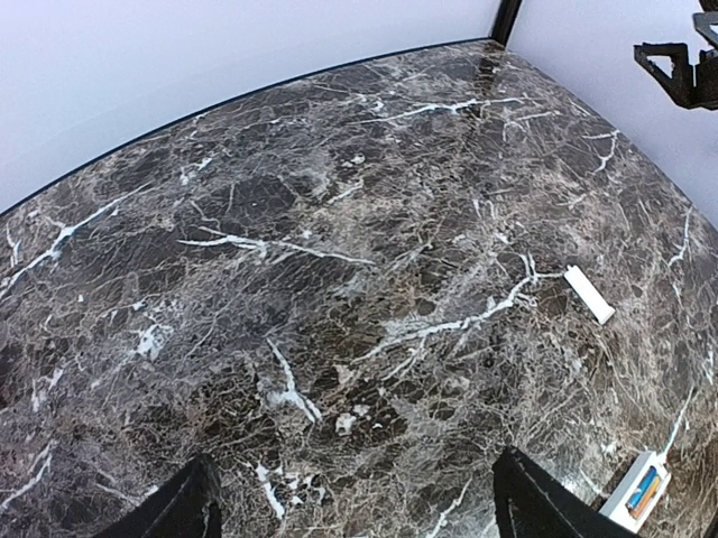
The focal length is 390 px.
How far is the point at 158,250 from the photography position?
1.015 feet

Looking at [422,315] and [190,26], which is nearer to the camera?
[422,315]

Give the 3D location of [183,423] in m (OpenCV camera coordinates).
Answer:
(-0.117, 0.107, 0.239)

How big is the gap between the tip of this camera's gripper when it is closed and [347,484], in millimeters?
162

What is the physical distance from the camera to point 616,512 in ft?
0.656

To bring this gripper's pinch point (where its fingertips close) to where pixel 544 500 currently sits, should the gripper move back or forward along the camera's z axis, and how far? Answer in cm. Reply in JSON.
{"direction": "back", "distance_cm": 2.9}

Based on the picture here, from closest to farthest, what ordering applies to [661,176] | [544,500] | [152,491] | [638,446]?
[544,500] → [152,491] → [638,446] → [661,176]

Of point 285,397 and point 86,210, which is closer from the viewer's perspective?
point 285,397

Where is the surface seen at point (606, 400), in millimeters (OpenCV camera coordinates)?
(222, 112, 268)

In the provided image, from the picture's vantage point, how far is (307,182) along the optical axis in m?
0.363

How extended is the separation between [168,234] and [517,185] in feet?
1.182

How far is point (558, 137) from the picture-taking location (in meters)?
0.455

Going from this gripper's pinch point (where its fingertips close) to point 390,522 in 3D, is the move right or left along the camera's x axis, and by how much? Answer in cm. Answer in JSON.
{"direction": "right", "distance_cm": 2.5}

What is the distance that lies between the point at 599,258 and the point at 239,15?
486mm

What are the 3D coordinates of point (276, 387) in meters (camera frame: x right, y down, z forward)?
(-0.052, 0.082, 0.260)

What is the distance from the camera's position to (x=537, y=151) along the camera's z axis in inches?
16.90

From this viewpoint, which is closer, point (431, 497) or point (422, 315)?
point (431, 497)

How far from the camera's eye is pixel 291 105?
42.6 cm

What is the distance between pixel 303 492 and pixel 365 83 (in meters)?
0.466

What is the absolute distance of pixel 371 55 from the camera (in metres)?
0.538

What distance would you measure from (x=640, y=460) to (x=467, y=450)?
0.537 ft

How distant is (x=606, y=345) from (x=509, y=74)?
459 millimetres

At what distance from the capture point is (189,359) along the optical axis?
0.264 meters

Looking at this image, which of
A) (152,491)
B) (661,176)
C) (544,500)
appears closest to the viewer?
(544,500)

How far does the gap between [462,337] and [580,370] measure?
0.375 feet

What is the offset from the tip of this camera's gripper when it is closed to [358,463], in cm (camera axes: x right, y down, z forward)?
(0.3, 7.6, 14.4)

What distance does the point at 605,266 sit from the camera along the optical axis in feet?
1.131
